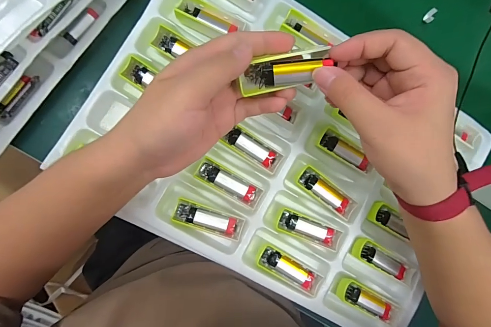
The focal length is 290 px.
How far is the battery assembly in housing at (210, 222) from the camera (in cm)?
33.7
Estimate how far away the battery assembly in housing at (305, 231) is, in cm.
35.2
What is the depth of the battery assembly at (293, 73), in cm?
23.1
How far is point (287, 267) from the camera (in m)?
0.34
